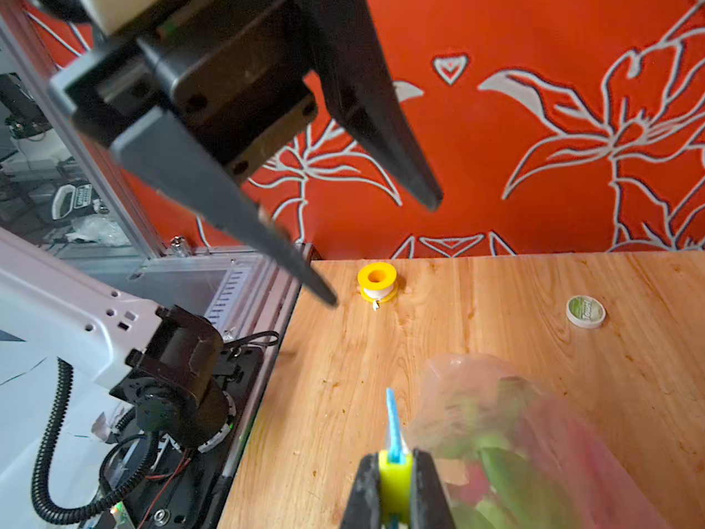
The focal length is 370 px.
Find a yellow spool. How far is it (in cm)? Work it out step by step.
Pixel: (376, 279)
Endpoints: (377, 262), (377, 303)
Size in the image = 303 − 262 = 41 px
Physical size ≈ 6.0 cm
Depth = focal length × physical size / size in the image = 370 × 6.0 / 41 = 54.1 cm
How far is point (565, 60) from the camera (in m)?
0.462
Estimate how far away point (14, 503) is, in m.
0.395
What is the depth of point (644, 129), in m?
0.507
